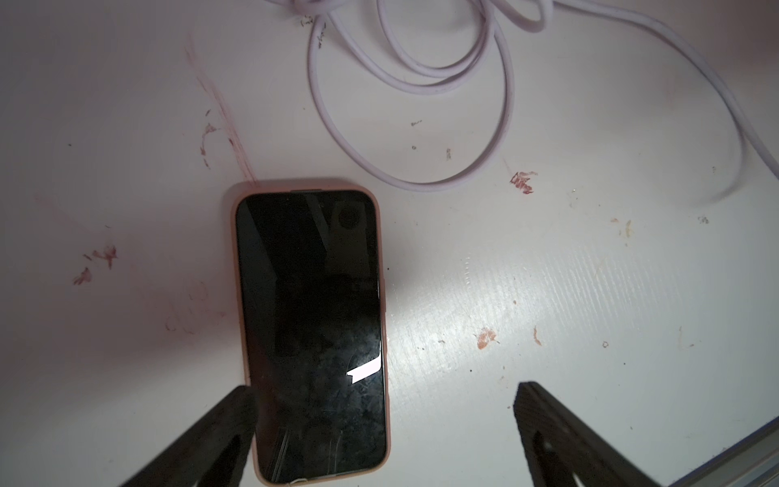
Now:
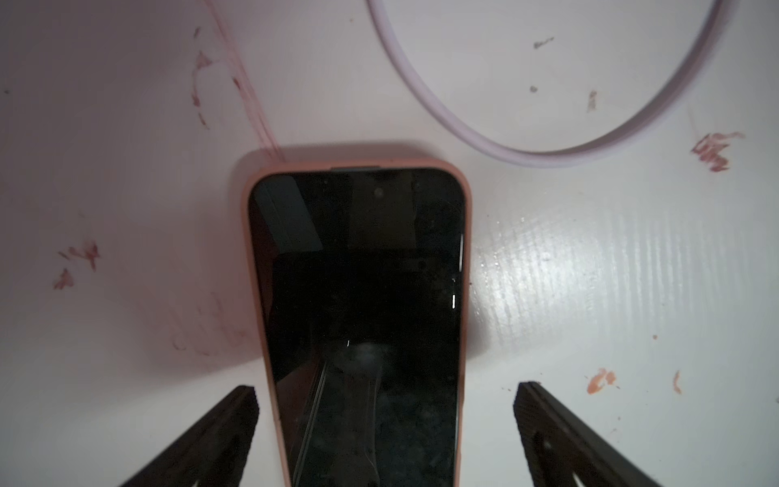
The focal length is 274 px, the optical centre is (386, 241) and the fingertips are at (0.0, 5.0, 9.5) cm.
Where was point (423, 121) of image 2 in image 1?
[348, 166]
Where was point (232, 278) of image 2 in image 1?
[217, 271]
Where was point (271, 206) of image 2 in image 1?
[250, 215]
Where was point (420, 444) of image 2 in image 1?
[357, 391]
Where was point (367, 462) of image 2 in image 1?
[318, 409]
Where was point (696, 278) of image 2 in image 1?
[531, 261]
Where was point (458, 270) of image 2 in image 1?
[373, 253]
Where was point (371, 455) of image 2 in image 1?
[321, 404]
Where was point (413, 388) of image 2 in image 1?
[350, 344]
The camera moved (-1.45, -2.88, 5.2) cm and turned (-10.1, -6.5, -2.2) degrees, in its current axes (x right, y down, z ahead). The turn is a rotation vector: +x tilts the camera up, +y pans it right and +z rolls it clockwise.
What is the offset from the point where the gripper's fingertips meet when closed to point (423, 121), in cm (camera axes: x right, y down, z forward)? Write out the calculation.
In image 1: (348, 166)
Lens distortion: small
Without the rotation = (348, 166) rotated by (10.1, 6.5, 2.2) degrees = (382, 111)
Parallax in x = 382 − 423 = -41 px
Pixels from centre = 382 − 386 = -4 px
Depth = (focal length × move right − pixels from centre × move ahead) / parallax = (274 × (-1.45) − (-4) × 5.2) / (-41) = (-397.3 − (-20.8)) / (-41) = -376.5 / (-41) = 9.2 cm
Right of the camera ≈ 1.2 cm
Down from the camera ≈ -3.8 cm
From the fingertips = (right, down, depth) − fingertips = (1.2, -3.8, 9.2) − (0.0, 5.0, 9.5) = (1.2, -8.8, -0.3) cm
Would closing now pinch that exact spot? no
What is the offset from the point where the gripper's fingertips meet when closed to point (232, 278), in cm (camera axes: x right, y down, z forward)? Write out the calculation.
In image 1: (217, 271)
Lens distortion: small
Without the rotation = (217, 271) rotated by (10.1, 6.5, 2.2) degrees = (257, 217)
Parallax in y = 217 − 278 = -61 px
Pixels from centre = 217 − 241 = -24 px
Depth = (focal length × move down − pixels from centre × move ahead) / parallax = (274 × (-2.88) − (-24) × 5.2) / (-61) = (-789.12 − (-124.8)) / (-61) = -664.32 / (-61) = 10.9 cm
Right of the camera = (x − centre x) × depth / focal length = (232 − 386) × 10.9 / 274 = -6.1 cm
Down from the camera = (y − centre y) × depth / focal length = (278 − 241) × 10.9 / 274 = 1.5 cm
From the fingertips = (right, down, depth) − fingertips = (-6.1, 1.5, 10.9) − (0.0, 5.0, 9.5) = (-6.1, -3.5, 1.4) cm
Would closing now pinch that exact spot? no
